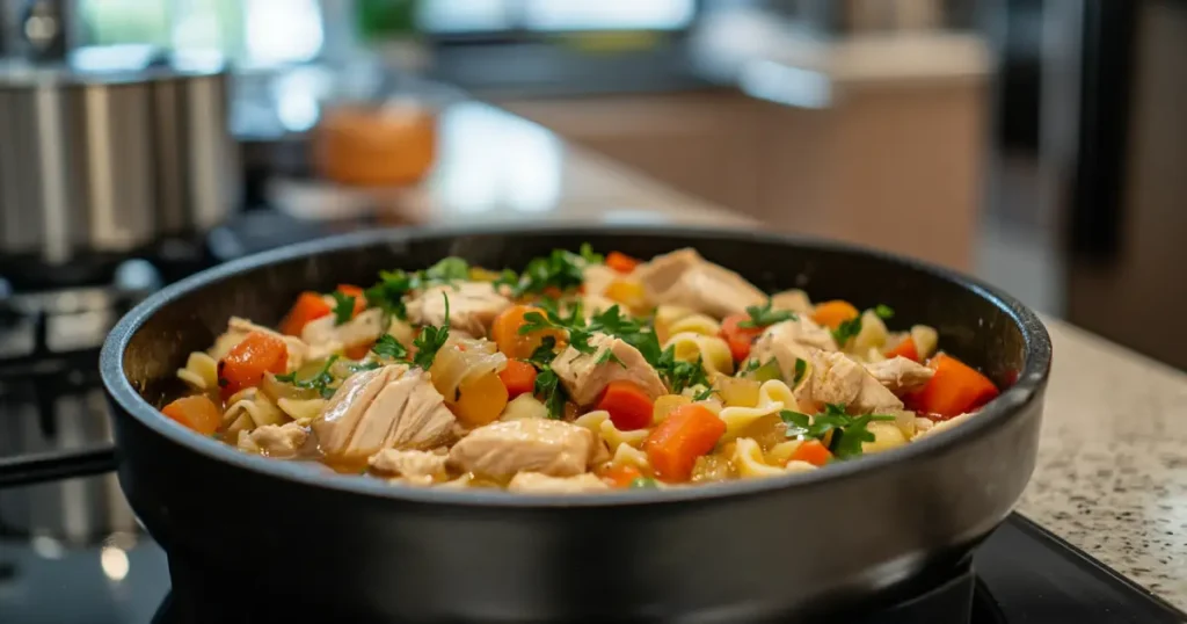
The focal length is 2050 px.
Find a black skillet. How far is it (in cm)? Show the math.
Location: (572, 541)
Edges: (122, 477), (1034, 455)
Size in pixels = √((1034 − 122)² + (477 − 455)²) = 912 px
Actual size ≈ 24.3 cm
Distance from the camera = focal length × actual size ÷ size in pixels = 2050 × 24.3 ÷ 912 = 54.6 cm
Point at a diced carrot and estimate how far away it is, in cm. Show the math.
Location: (953, 389)
Edges: (910, 397), (992, 383)
Size in pixels = √((992 − 910)² + (397 − 383)²) = 83 px
Actual size ≈ 2.8 cm
Distance from the camera = focal length × actual size ÷ size in pixels = 2050 × 2.8 ÷ 83 = 69.2 cm
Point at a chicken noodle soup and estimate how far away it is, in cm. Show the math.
Location: (572, 378)
Edges: (186, 378), (987, 378)
Size in pixels = 987 − 186 = 801 px
Actual size ≈ 26.7 cm
Distance from the camera = focal length × actual size ÷ size in pixels = 2050 × 26.7 ÷ 801 = 68.3 cm
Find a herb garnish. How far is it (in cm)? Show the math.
Location: (836, 425)
Edges: (779, 416), (894, 419)
Size in pixels = √((894 − 779)² + (419 − 416)²) = 115 px
Actual size ≈ 3.6 cm
Distance from the camera = focal length × actual size ÷ size in pixels = 2050 × 3.6 ÷ 115 = 64.2 cm
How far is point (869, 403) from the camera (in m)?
0.672
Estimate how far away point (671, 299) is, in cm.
78.9
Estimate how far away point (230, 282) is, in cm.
74.7
